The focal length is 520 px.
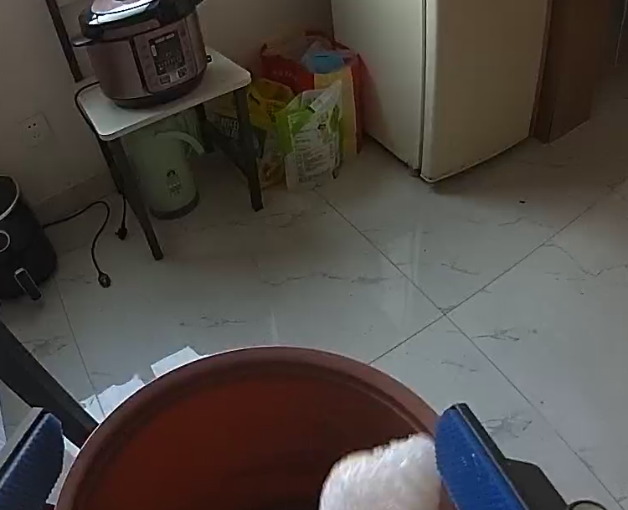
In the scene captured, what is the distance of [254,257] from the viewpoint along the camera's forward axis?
1.36 metres

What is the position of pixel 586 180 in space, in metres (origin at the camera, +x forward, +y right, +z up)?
(1.487, 0.886, 0.240)

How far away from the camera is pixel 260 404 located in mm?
352

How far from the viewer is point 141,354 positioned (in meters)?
1.17

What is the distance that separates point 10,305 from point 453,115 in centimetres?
135.6

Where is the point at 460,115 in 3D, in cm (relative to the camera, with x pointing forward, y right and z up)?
(134.9, 41.2, 38.2)

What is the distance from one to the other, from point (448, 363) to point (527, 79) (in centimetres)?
89.9

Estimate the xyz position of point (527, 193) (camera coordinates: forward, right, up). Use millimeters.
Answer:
(1457, 650, 187)

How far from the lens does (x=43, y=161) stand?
4.573 ft

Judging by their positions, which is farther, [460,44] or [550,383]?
[460,44]

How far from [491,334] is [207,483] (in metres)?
0.92

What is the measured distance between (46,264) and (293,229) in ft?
2.33

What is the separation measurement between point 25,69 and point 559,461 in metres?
1.63

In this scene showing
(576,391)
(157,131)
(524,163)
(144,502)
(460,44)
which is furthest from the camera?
(524,163)

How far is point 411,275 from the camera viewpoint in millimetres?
1281

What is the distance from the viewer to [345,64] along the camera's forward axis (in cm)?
143.9

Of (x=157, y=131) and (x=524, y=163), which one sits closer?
(x=157, y=131)

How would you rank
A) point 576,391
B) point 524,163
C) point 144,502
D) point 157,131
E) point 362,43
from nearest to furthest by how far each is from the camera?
point 144,502
point 576,391
point 157,131
point 362,43
point 524,163

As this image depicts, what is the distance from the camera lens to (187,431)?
34.1cm

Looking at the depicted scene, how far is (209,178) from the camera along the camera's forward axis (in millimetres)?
1593

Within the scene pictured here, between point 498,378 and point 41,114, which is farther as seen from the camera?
point 41,114

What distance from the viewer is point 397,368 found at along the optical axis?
1106 millimetres

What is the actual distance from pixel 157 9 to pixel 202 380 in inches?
35.69
